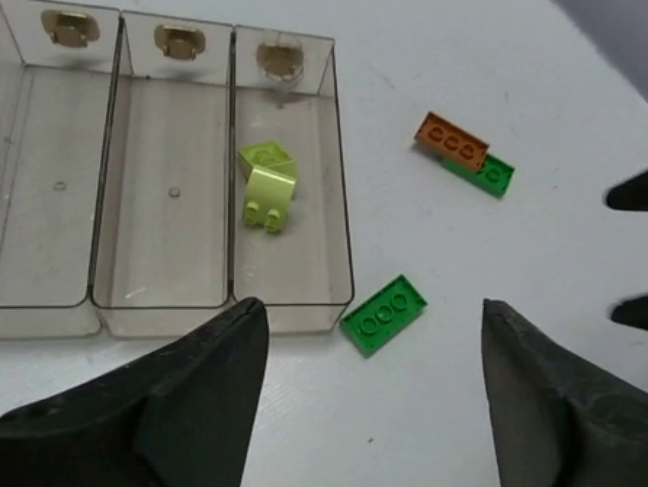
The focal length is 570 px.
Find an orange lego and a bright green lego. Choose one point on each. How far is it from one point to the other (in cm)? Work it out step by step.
Orange lego: pixel (438, 134), depth: about 51.3 cm
Bright green lego: pixel (269, 191), depth: about 40.8 cm
Difference across the image: about 14.3 cm
Depth difference = 51.3 - 40.8 = 10.5 cm
Total distance = sqrt(difference across the image^2 + depth difference^2) = sqrt(14.3^2 + 10.5^2) = 17.7 cm
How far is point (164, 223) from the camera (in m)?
0.420
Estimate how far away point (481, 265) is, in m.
0.487
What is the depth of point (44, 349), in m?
0.361
